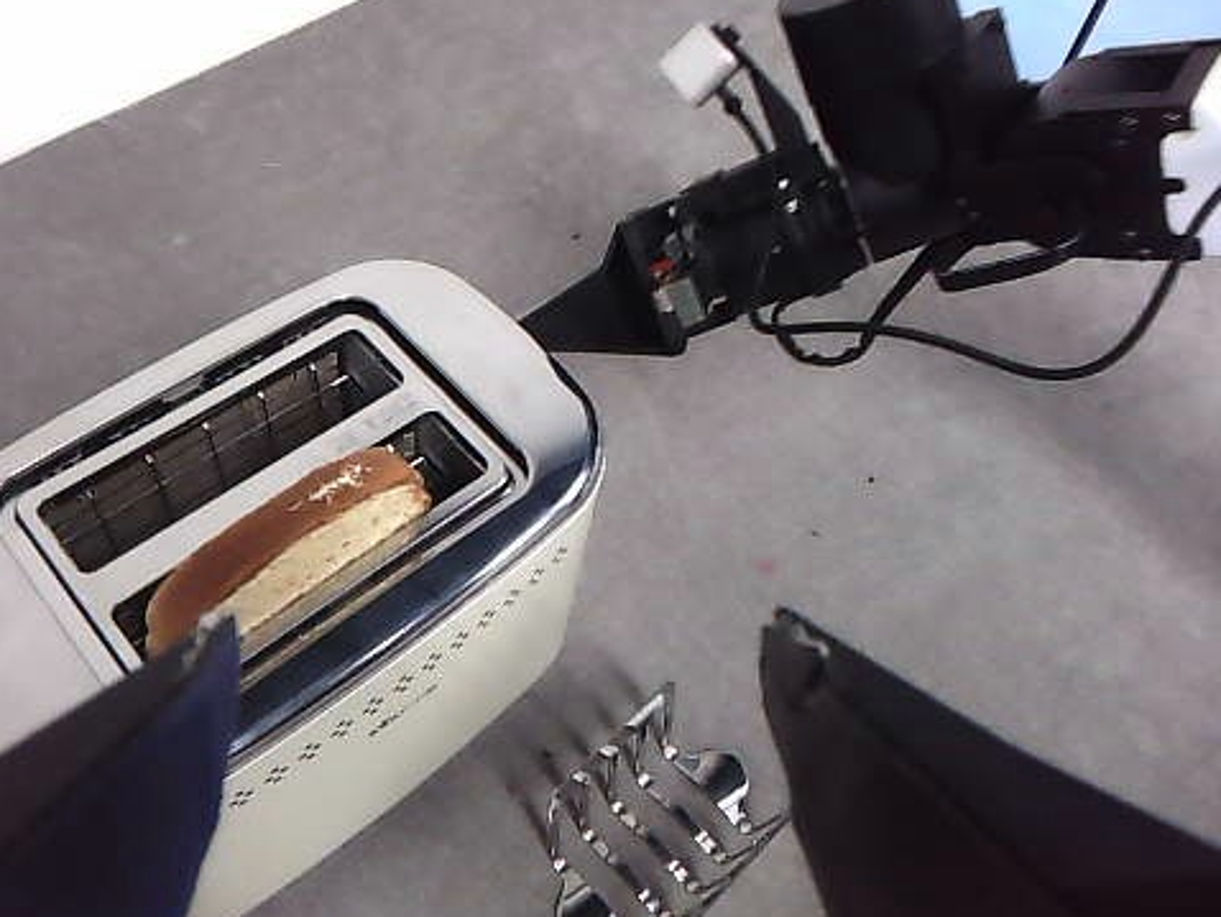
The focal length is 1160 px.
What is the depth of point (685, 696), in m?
0.58
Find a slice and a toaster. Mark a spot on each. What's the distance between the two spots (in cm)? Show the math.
Slice: at (295, 545), depth ≈ 36.6 cm
Toaster: at (412, 675), depth ≈ 42.0 cm
Offset across the image ≈ 6.2 cm
Depth offset = 42.0 − 36.6 = 5.4 cm
Distance = √(offset across the image² + depth offset²) = √(6.2² + 5.4²) = 8.2 cm
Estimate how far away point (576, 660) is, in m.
0.59
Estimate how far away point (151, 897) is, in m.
0.10
